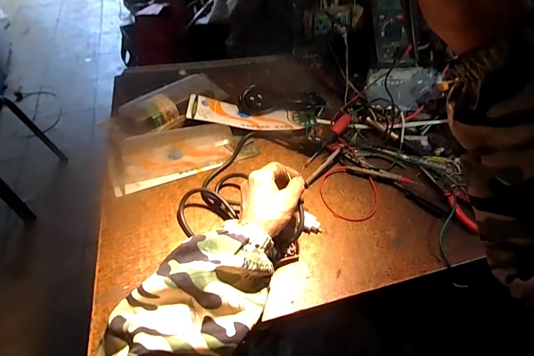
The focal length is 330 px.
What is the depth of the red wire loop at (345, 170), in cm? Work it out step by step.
Edge pixels: (319, 194), (378, 194)
Physical span ≈ 10.2 cm
Span in pixels = 378 − 319 = 59 px
Distance from the camera = focal length × physical span ÷ span in pixels = 330 × 10.2 ÷ 59 = 57.1 cm
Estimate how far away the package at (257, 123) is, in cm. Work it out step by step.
Edge pixels: (187, 106), (311, 125)
Physical span ≈ 24.8 cm
Span in pixels = √((311 − 187)² + (125 − 106)²) = 125 px
Distance from the camera = focal length × physical span ÷ span in pixels = 330 × 24.8 ÷ 125 = 65.5 cm
